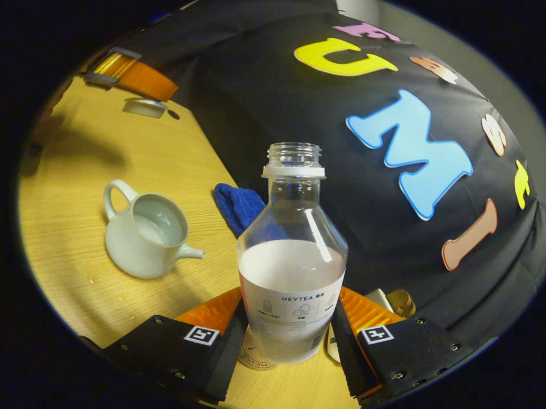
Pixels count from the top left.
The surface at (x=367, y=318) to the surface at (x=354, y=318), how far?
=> Around 0.8 centimetres
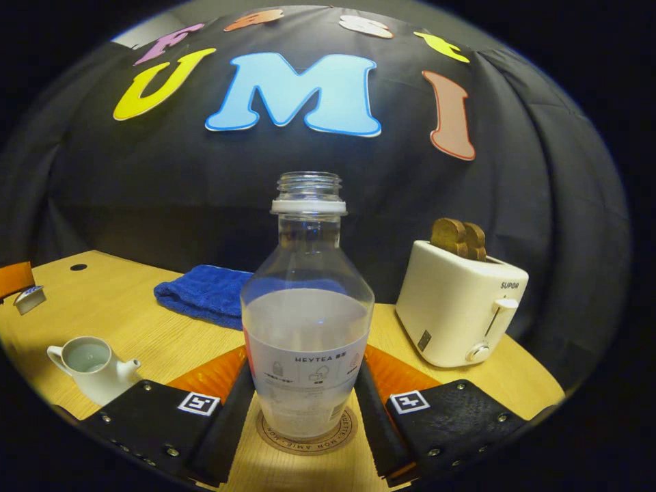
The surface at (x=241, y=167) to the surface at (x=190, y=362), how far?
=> Around 36.5 centimetres
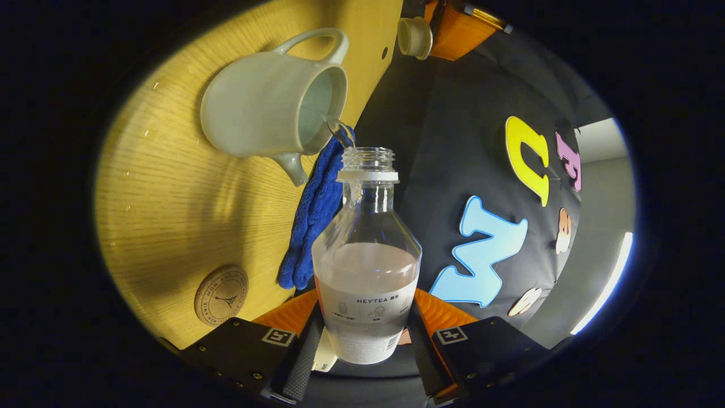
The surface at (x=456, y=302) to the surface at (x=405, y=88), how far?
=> Around 76.3 centimetres
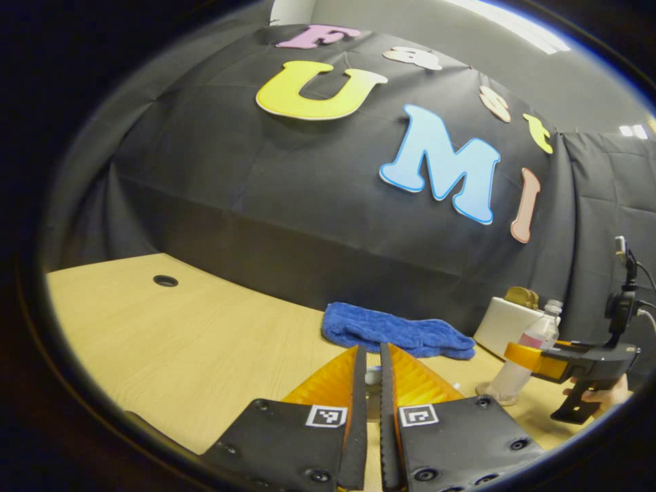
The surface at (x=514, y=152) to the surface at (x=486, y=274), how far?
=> Around 56.4 centimetres
